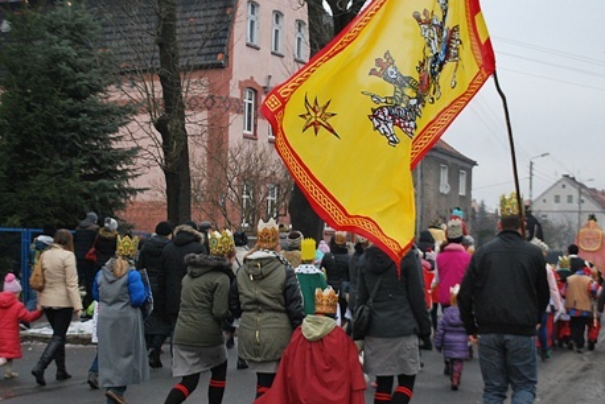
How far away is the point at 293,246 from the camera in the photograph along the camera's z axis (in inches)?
490

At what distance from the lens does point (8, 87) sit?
21.8m

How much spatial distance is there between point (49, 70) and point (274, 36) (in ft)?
58.4

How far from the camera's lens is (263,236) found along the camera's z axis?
7.83m

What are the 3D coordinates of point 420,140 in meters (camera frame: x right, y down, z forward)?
(0.92, -0.48, 7.14)

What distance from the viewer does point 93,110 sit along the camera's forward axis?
22415 millimetres

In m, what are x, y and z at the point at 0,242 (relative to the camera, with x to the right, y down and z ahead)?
(-6.06, 0.81, 18.87)

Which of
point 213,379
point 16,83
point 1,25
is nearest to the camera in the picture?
point 213,379

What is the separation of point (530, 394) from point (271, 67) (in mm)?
32085

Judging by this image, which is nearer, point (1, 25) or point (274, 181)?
point (274, 181)

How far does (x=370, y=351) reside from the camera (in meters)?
7.66

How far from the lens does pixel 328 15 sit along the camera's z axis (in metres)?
22.5

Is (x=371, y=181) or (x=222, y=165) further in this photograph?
(x=222, y=165)

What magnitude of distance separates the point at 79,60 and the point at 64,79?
622 mm

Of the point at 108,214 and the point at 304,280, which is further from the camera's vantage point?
the point at 108,214

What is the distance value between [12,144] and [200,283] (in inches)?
565

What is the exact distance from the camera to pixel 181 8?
24875mm

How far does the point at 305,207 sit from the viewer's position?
21.7 m

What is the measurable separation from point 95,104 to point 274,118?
16536mm

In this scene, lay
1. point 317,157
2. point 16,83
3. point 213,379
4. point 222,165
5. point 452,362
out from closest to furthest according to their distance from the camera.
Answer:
1. point 317,157
2. point 213,379
3. point 452,362
4. point 16,83
5. point 222,165

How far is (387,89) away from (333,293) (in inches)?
68.3

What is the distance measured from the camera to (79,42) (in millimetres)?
22871

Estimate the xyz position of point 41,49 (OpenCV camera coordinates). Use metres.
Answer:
(-6.13, -3.59, 21.99)
